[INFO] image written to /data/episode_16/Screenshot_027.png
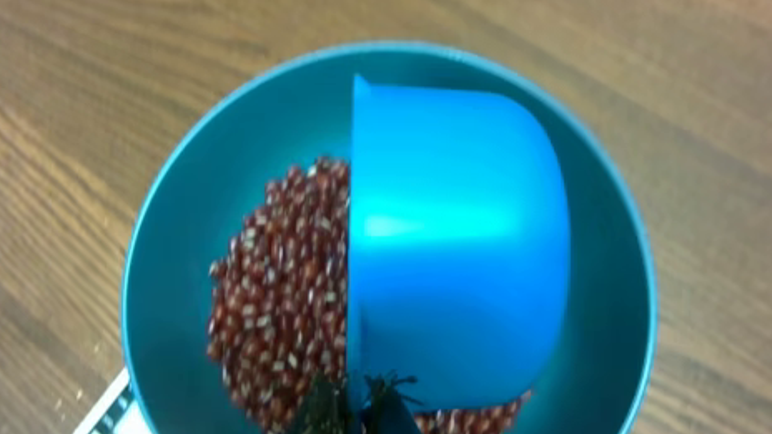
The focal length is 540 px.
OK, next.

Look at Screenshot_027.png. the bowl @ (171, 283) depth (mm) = 195
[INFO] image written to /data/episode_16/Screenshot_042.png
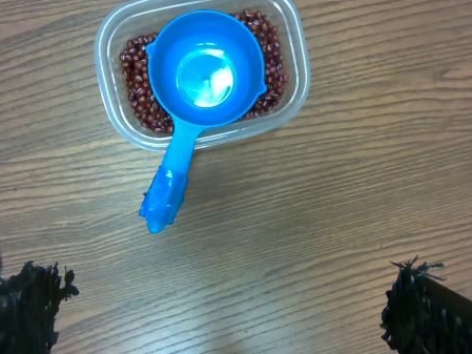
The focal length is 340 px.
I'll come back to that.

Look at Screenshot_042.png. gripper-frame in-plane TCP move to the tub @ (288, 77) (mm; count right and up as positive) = +46, +21
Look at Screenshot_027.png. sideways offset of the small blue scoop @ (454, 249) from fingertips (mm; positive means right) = +17
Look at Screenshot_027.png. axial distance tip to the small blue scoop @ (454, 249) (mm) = 21
